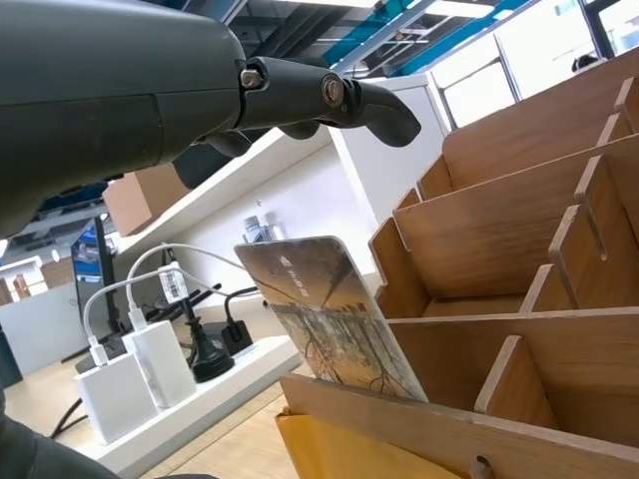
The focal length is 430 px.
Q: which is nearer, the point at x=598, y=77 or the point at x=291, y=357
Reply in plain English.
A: The point at x=598, y=77, I think.
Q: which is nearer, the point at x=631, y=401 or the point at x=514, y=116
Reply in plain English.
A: The point at x=631, y=401, I think.
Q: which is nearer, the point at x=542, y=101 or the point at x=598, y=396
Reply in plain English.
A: The point at x=598, y=396, I think.
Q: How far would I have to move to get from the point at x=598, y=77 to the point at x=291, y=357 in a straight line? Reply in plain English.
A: Roughly 30.6 centimetres.
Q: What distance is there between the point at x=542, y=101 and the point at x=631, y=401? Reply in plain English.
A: About 14.6 centimetres.
